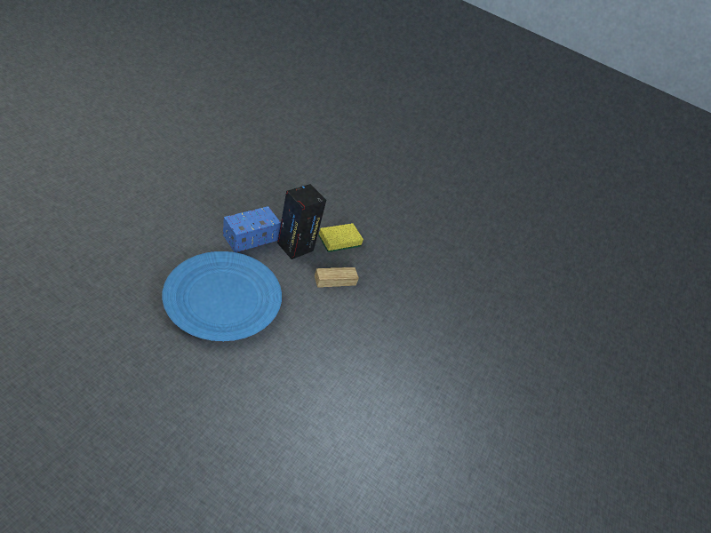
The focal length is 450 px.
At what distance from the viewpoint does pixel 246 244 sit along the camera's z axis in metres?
1.188

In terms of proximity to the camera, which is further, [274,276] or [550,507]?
[274,276]

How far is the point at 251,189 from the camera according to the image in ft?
4.500

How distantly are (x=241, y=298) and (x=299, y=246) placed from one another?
212 mm

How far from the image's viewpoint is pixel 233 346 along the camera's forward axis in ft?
3.280

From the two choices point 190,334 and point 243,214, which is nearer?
point 190,334

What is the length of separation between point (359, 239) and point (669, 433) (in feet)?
3.064

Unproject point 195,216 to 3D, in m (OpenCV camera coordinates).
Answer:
(-0.438, -0.137, 1.238)

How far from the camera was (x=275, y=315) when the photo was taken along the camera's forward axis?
105.4 cm

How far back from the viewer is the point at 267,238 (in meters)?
1.221

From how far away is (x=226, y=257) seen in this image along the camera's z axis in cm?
114.4

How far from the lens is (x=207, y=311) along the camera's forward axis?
40.90 inches

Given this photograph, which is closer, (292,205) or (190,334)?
(190,334)

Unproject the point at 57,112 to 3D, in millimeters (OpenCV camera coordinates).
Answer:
(-916, -474, 1393)

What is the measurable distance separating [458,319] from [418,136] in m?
0.927

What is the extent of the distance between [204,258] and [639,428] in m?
1.156

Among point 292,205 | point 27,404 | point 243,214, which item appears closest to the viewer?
point 27,404

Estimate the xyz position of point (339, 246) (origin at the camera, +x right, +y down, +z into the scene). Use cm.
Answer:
(-4.4, -5.6, 127.4)

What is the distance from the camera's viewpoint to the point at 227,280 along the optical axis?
1.113 metres

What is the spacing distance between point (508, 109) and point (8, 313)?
2.187 metres

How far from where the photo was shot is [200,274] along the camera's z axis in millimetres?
1101

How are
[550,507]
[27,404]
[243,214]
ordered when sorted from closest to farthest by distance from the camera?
[27,404]
[550,507]
[243,214]

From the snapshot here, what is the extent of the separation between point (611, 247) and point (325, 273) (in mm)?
1116
